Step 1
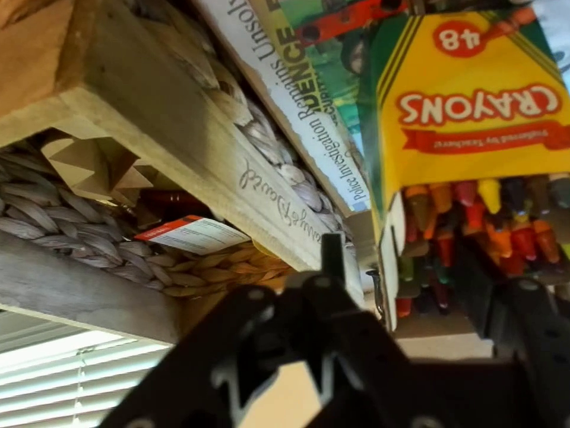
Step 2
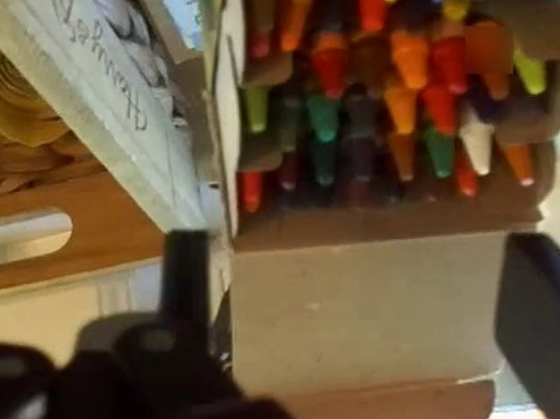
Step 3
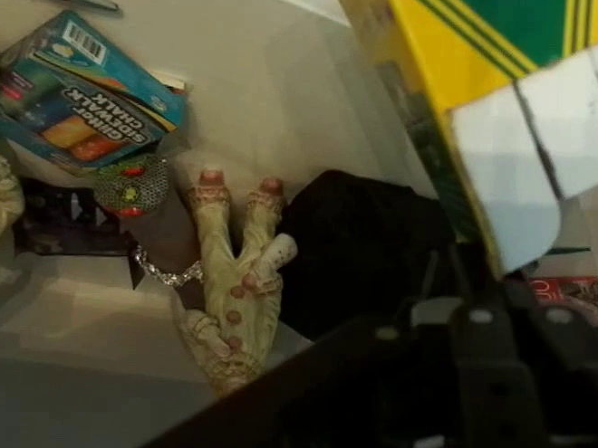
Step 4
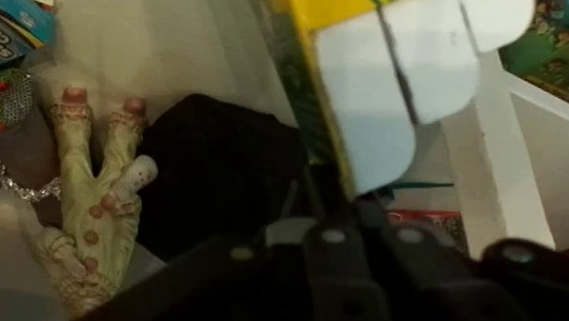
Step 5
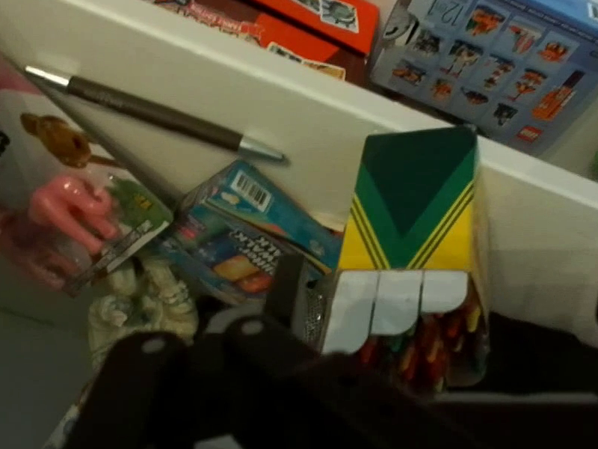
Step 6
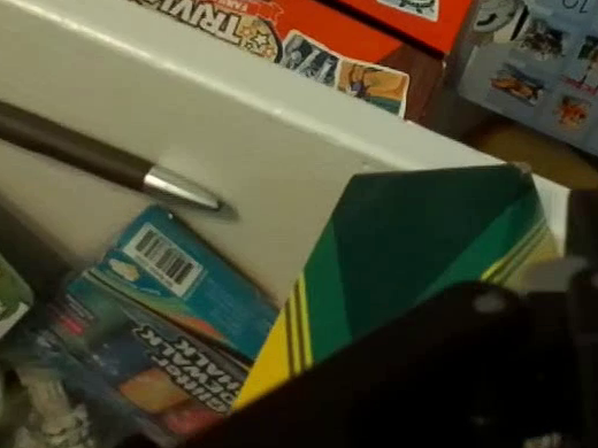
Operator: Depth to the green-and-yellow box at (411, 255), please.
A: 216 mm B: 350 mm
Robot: A
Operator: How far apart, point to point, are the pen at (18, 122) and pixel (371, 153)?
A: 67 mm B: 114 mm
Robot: B
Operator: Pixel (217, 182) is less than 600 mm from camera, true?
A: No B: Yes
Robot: B
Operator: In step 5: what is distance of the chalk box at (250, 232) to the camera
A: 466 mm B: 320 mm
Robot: B
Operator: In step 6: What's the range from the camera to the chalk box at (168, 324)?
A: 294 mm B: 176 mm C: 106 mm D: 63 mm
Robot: A
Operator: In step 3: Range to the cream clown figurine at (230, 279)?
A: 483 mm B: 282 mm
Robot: A
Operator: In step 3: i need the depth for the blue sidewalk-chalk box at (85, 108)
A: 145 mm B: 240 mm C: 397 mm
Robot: C
